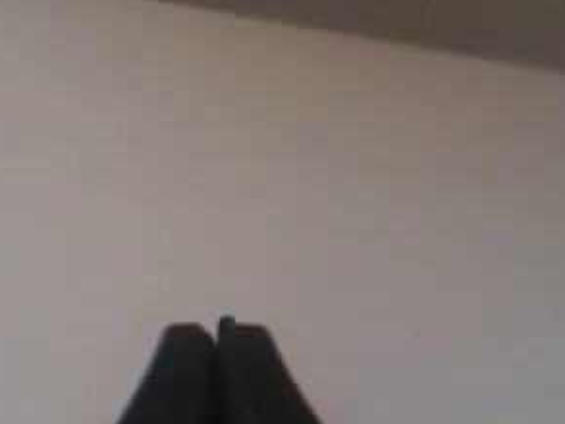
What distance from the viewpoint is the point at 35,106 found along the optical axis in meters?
0.56

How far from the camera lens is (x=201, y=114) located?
60.5 centimetres

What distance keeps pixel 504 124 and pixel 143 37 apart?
275 mm

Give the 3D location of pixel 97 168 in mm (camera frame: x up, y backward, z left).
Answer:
(24, -514, 101)

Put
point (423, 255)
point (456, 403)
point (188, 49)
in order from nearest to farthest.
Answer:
point (456, 403) < point (423, 255) < point (188, 49)

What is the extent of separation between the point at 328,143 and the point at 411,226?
0.10 m

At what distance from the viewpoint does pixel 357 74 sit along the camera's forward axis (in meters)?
0.74

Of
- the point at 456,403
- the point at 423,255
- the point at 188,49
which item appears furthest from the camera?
the point at 188,49

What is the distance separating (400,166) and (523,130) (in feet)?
0.48

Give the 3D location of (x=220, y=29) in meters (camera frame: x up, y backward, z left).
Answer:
(0.146, -0.752, 0.049)

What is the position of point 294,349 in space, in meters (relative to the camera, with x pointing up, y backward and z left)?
(-0.060, -0.423, -0.005)

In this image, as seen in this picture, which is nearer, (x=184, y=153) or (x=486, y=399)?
(x=486, y=399)

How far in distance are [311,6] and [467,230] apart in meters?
0.31

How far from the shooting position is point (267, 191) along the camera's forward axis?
1.769 ft

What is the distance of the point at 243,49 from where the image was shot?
0.72 m

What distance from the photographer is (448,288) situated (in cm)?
49.9

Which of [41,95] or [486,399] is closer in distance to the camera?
[486,399]

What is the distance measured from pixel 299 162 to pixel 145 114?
0.330 feet

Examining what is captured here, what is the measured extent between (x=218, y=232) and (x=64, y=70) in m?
0.20

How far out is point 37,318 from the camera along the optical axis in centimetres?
39.4

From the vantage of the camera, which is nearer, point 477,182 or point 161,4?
point 477,182

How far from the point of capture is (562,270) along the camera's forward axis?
21.44 inches

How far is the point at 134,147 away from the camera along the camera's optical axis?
544mm
